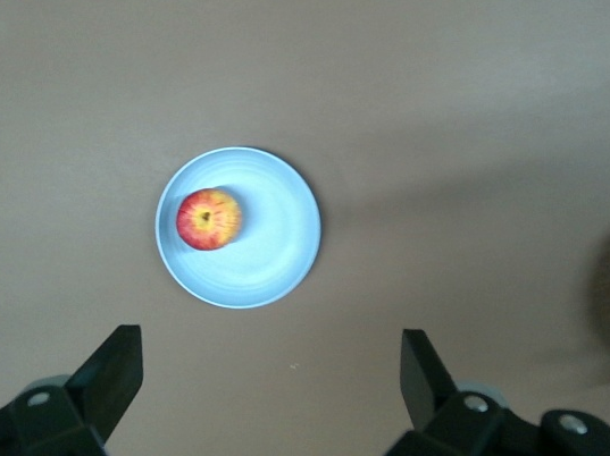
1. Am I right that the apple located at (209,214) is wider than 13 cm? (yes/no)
no
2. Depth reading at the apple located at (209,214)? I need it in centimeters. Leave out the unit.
49.6
